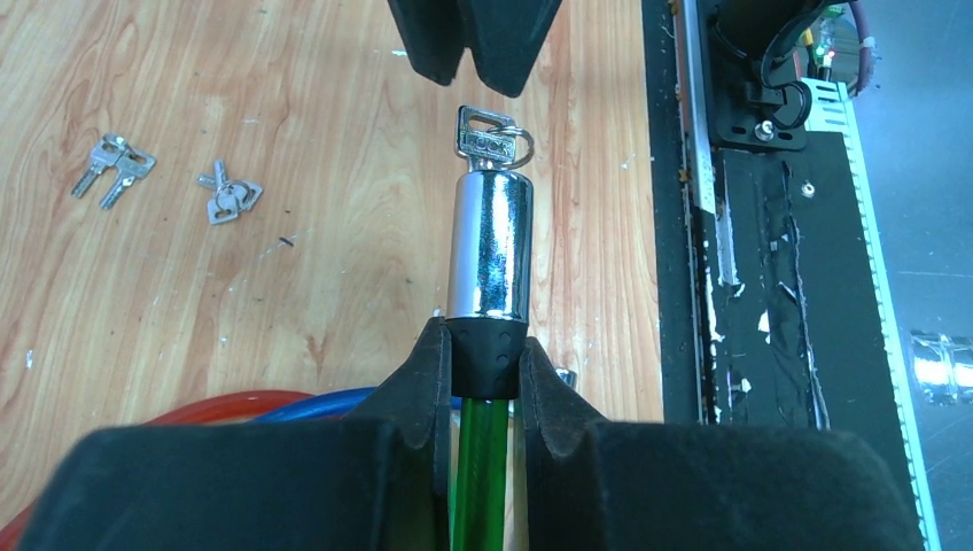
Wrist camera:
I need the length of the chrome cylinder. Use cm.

3.8 cm.

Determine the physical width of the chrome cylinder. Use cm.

2.0 cm.

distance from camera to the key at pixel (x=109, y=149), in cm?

30.2 cm.

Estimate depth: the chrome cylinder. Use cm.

12.7 cm.

